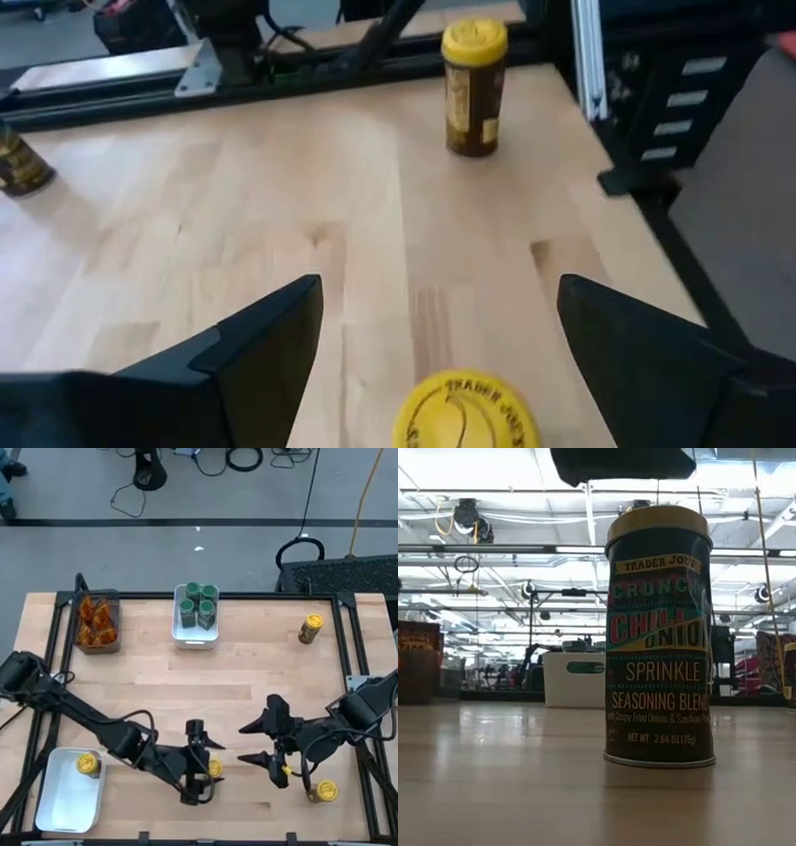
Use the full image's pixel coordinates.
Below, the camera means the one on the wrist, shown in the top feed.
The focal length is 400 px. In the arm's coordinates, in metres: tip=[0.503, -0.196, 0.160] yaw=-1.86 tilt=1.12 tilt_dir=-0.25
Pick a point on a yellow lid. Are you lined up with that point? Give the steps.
Yellow lid: at (466, 411)
Spot straight below the gripper: (441, 374)
Gap right in the picture ≈ 0.007 m
Gap up in the picture ≈ -0.014 m
Picture right, in the arm's axes = (cos(yaw), sin(yaw)) = (cos(-1.86), sin(-1.86)) = (-0.285, -0.958)
Picture up, in the arm's axes = (-sin(yaw), cos(yaw)) = (0.958, -0.285)
Move = gap right · picture right + gap up · picture up = 0.007 · (-0.285, -0.958) + (-0.014) · (0.958, -0.285) = (-0.015, -0.003) m
New position = tip + move = (0.503, -0.196) + (-0.015, -0.003) = (0.488, -0.199) m
Distance to move = √((-0.015)² + (-0.003)²) = 0.015 m
Lined up (within 0.02 m)? 0.015 < 0.02, so yes
